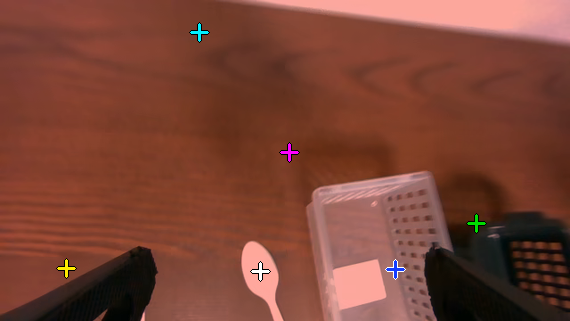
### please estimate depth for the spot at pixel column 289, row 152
Roughly 37.3 cm from the viewpoint.

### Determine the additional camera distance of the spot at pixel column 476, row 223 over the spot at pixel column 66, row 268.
It's 9.8 cm farther away.

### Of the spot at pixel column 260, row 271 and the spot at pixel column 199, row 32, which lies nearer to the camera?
The spot at pixel column 260, row 271.

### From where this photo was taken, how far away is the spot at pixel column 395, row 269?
I'd estimate 36.1 cm.

